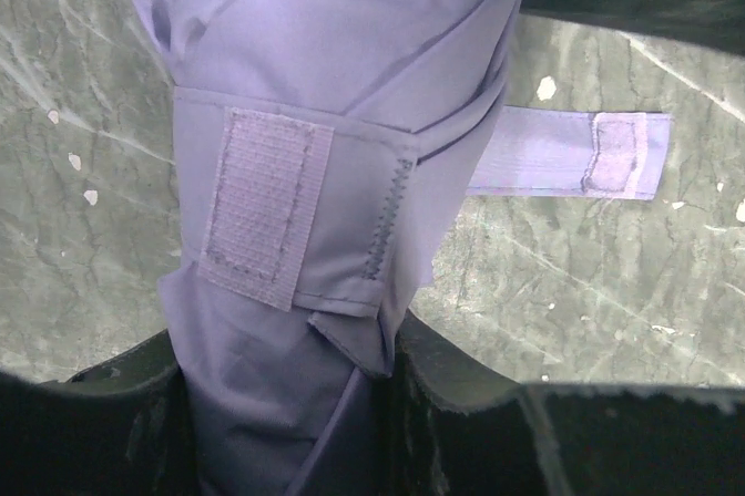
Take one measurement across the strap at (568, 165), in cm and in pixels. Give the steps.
Actual size ~ 2.8 cm
Edge pixels: (568, 196), (570, 112)
Size in the image = sqrt((570 - 568)**2 + (196 - 112)**2) = 84 px
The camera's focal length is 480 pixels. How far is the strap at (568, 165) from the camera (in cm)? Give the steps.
Distance from the camera = focal length * actual size / size in the image = 480 * 2.8 / 84 = 16.0 cm
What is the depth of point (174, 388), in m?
0.072
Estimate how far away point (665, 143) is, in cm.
16.6
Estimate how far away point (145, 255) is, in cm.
14.6
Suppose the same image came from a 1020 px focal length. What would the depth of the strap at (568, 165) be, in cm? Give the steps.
Distance from the camera = focal length * actual size / size in the image = 1020 * 2.8 / 84 = 34.0 cm
